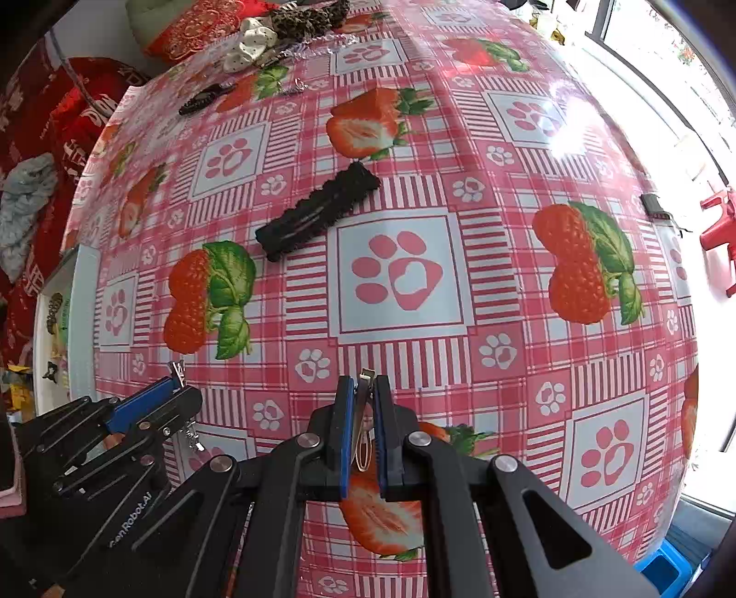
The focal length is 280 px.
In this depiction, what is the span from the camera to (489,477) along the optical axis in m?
0.060

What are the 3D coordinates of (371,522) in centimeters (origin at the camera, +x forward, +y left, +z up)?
(12.6, -0.6, -11.5)

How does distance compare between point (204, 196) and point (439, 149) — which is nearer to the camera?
point (439, 149)

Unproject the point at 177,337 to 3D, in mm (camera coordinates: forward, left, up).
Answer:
(172, 131, -17)

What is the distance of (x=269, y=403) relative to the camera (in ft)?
0.493

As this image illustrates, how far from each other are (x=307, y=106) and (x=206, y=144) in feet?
0.350

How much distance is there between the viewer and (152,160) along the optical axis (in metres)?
0.231

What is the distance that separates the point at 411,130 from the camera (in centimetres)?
16.6

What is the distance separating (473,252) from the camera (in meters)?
0.143

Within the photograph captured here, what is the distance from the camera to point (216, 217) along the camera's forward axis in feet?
0.604

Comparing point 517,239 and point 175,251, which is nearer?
point 517,239

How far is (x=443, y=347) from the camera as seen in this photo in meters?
0.138

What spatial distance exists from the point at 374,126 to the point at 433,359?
0.539 feet

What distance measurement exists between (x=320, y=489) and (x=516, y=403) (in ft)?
0.362

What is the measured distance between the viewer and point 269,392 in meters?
0.151

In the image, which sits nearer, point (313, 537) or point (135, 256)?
point (313, 537)

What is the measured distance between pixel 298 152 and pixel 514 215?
155 millimetres
